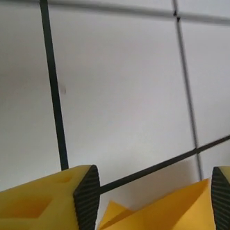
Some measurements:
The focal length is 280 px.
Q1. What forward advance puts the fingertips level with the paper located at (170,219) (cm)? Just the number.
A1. 3.9

